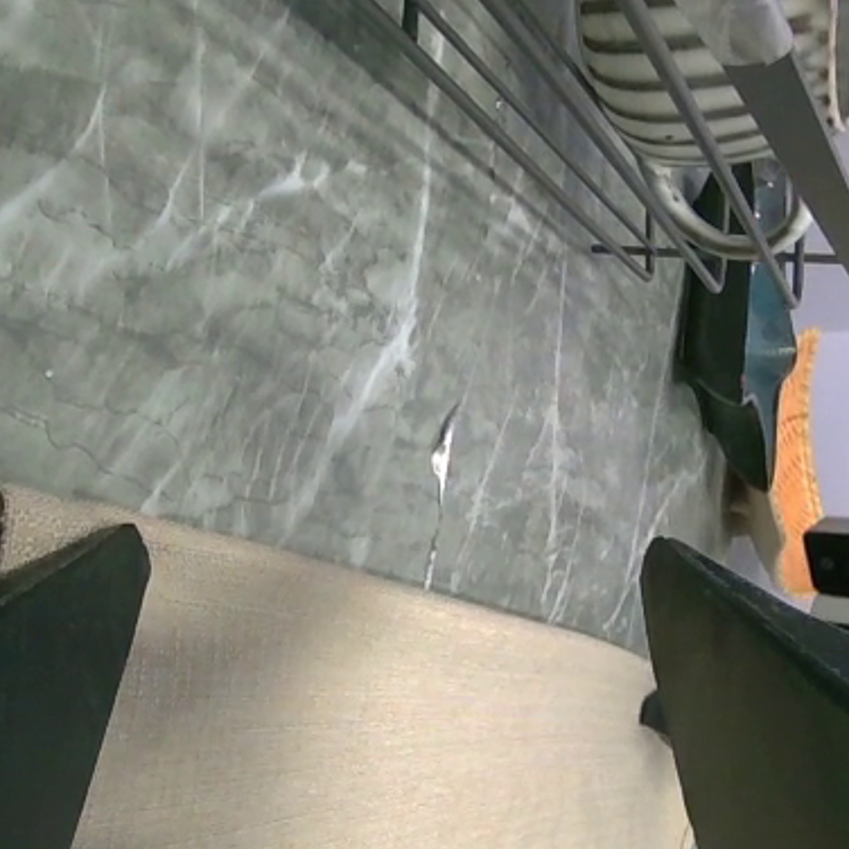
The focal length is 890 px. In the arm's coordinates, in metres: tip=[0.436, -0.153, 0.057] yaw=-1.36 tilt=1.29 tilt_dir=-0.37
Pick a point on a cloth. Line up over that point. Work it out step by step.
Cloth: at (364, 780)
Where the gripper would land: (193, 543)
Gap right in the image ≈ 0.065 m
Gap up in the image ≈ -0.063 m
Image right, in the arm's axes = (cos(yaw), sin(yaw)) = (cos(-1.36), sin(-1.36)) = (0.209, -0.978)
Image up, in the arm's axes = (-sin(yaw), cos(yaw)) = (0.978, 0.209)
Move = gap right × image right + gap up × image up = 0.065 × (0.209, -0.978) + (-0.063) × (0.978, 0.209) = (-0.048, -0.077) m
New position = tip + move = (0.436, -0.153) + (-0.048, -0.077) = (0.388, -0.230) m
Length of the move = √((-0.048)² + (-0.077)²) = 0.091 m
Lined up before the move (within 0.02 m)? 0.091 ≥ 0.02, so no
